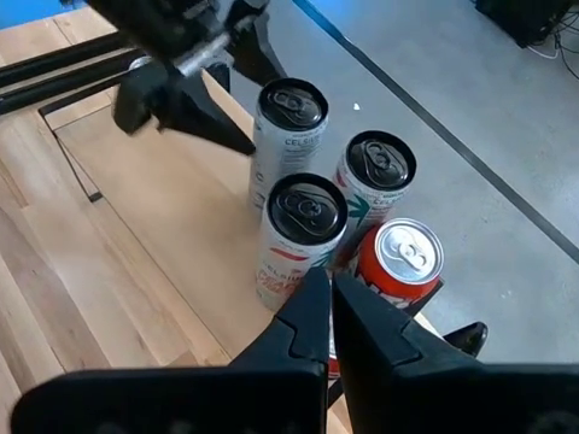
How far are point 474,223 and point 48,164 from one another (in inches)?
62.80

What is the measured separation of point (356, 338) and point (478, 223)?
5.877 feet

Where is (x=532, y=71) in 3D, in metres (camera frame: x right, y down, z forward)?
(1.447, -0.865, 2.260)

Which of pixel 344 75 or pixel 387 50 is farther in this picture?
pixel 387 50

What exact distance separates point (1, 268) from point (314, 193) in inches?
18.00

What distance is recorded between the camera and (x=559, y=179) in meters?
1.87

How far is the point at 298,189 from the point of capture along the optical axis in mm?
266

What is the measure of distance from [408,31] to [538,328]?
174.4 centimetres

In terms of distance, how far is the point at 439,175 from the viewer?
1776 millimetres

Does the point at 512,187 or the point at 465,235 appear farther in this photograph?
the point at 512,187

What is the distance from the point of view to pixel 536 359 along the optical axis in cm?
140.6

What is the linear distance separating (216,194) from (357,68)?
1854 mm

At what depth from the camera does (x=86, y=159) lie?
428 millimetres

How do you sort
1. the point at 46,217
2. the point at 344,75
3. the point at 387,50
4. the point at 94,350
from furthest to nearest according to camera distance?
the point at 387,50 → the point at 344,75 → the point at 46,217 → the point at 94,350

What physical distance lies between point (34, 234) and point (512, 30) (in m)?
2.81

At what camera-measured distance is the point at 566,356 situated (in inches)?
56.13

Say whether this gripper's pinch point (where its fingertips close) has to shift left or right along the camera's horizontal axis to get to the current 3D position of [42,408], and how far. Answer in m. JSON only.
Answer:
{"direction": "left", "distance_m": 0.037}

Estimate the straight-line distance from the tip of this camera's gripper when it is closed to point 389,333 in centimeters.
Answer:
4.1

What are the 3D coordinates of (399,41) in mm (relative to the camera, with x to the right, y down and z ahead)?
(637, -1010, 2221)

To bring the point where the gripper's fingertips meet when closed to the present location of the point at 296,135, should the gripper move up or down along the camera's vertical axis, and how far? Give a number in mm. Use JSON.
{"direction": "up", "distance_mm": 79}

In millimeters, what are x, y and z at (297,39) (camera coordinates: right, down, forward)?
(45, -962, 2109)

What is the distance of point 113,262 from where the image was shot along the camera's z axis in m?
0.53

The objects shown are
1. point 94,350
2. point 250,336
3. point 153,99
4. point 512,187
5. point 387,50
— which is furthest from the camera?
point 387,50

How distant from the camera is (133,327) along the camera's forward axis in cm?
49.3

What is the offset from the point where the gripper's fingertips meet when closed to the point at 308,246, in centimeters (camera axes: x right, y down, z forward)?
(-0.2, 0.0, 14.0)

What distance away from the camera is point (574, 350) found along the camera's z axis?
1.44m

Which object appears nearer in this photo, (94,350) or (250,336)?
(250,336)
